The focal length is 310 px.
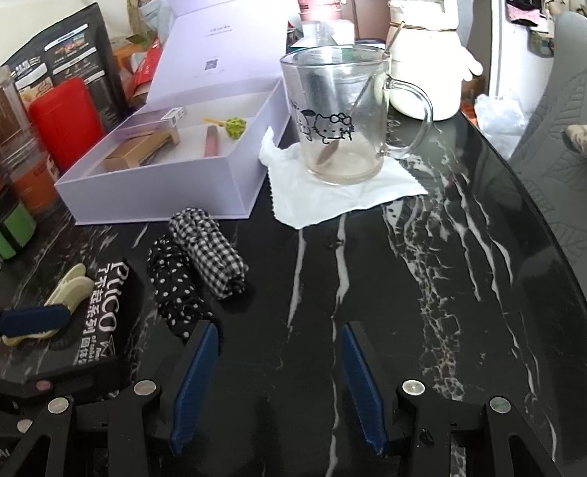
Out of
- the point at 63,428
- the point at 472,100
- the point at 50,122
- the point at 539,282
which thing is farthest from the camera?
the point at 472,100

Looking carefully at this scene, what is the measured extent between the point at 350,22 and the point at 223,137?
0.29 metres

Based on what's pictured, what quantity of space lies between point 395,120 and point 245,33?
26.3 centimetres

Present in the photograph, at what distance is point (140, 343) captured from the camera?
0.17 metres

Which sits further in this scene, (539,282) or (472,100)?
(472,100)

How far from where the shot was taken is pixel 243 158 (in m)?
0.24

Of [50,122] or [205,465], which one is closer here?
[205,465]

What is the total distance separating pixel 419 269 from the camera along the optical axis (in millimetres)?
186

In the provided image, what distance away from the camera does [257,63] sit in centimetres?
37.1

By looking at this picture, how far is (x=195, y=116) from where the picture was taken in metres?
0.41

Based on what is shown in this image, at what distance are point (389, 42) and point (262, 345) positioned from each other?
13.80 inches

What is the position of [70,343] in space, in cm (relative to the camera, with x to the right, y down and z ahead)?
(-16.8, 7.9, 17.7)

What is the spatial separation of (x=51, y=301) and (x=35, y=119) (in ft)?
0.98

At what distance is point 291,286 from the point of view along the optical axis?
19.2cm

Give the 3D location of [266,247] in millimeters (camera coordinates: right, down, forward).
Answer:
(-20, 6, 221)

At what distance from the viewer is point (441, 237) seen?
0.20 meters

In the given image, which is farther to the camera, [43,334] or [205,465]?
[43,334]

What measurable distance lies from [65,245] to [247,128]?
237 mm

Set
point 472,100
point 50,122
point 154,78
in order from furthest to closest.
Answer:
1. point 472,100
2. point 154,78
3. point 50,122

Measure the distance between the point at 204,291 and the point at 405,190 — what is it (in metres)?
0.18

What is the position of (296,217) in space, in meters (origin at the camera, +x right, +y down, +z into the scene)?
(0.003, -0.016, 0.237)

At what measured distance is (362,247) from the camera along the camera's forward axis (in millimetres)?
206

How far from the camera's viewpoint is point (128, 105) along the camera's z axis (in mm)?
458
